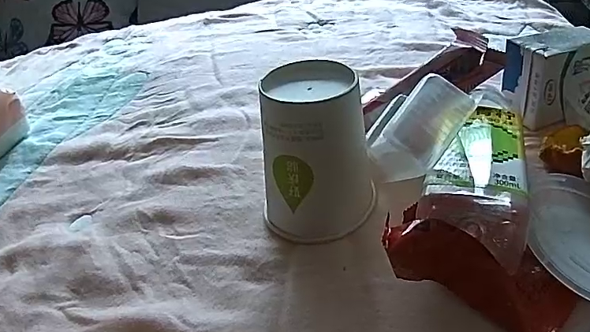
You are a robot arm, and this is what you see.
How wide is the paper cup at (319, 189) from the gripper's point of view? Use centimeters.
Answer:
5.4 cm.
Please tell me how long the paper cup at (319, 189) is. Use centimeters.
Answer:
10.2 cm.
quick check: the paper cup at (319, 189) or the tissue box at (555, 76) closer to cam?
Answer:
The paper cup.
